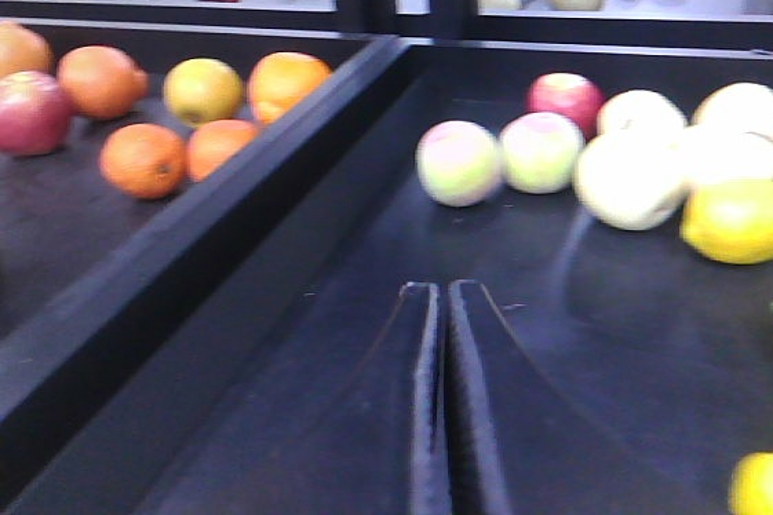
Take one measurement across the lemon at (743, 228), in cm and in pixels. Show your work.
True size ≈ 6.4 cm
Edges: (743, 179), (743, 263)
Size in the image = 263 - 179 = 84 px
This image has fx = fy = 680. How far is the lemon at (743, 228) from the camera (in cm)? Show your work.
Depth = focal length · true size / size in the image = 680 · 6.4 / 84 = 51.8 cm
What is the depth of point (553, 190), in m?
0.639
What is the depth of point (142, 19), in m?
1.110
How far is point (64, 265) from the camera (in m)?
0.601
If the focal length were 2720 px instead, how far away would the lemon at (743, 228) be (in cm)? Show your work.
Depth = focal length · true size / size in the image = 2720 · 6.4 / 84 = 207.2 cm
